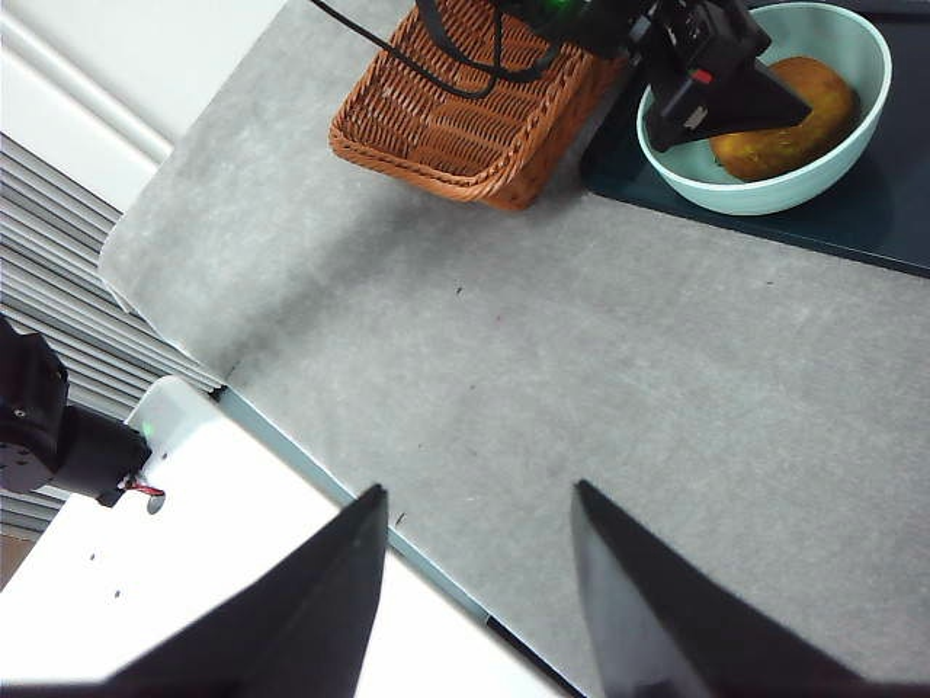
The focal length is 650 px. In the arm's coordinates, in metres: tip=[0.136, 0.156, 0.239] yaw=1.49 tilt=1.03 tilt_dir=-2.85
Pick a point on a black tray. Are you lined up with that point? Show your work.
Black tray: at (869, 218)
Where the gripper would land if it went straight down: (735, 648)
Offset right in the image ≈ 0.105 m
Offset up in the image ≈ 0.192 m
Image right, in the arm's axes = (cos(yaw), sin(yaw)) = (cos(1.49), sin(1.49)) = (0.081, 0.997)
Image up, in the arm's axes = (-sin(yaw), cos(yaw)) = (-0.997, 0.081)
Move = offset right × image right + offset up × image up = 0.105 × (0.081, 0.997) + 0.192 × (-0.997, 0.081) = (-0.183, 0.120) m
Goal = tip + move = (0.136, 0.156) + (-0.183, 0.120) = (-0.047, 0.276) m
Length of the move = √((-0.183)² + 0.120²) = 0.219 m
Lined up (within 0.02 m)? 0.219 ≥ 0.02, so no
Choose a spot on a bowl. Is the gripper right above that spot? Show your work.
Bowl: at (831, 35)
Where the gripper would land if it went straight down: (735, 648)
Offset right in the image ≈ 0.113 m
Offset up in the image ≈ 0.273 m
Image right, in the arm's axes = (cos(yaw), sin(yaw)) = (cos(1.49), sin(1.49)) = (0.081, 0.997)
Image up, in the arm's axes = (-sin(yaw), cos(yaw)) = (-0.997, 0.081)
Move = offset right × image right + offset up × image up = 0.113 × (0.081, 0.997) + 0.273 × (-0.997, 0.081) = (-0.263, 0.135) m
Goal = tip + move = (0.136, 0.156) + (-0.263, 0.135) = (-0.127, 0.291) m
Length of the move = √((-0.263)² + 0.135²) = 0.296 m
Lined up (within 0.02 m)? 0.296 ≥ 0.02, so no
